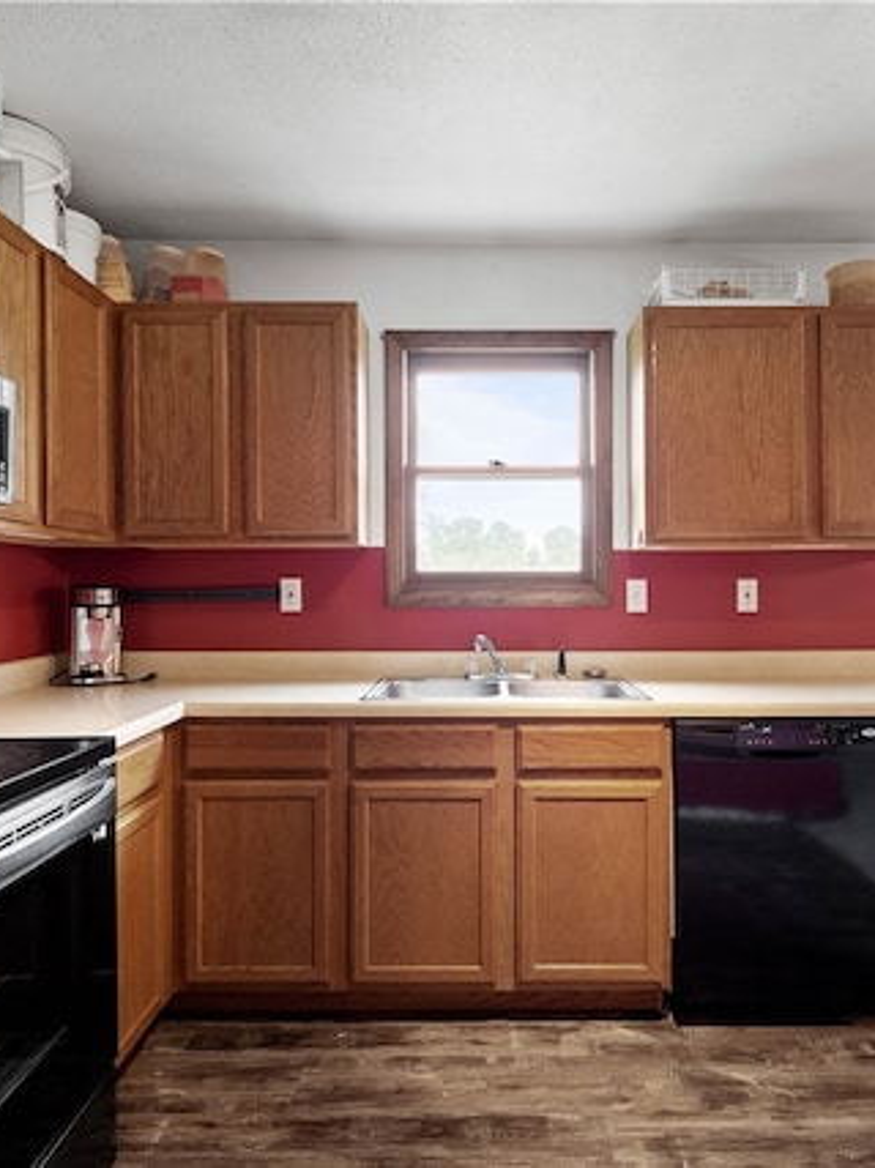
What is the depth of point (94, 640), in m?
2.96
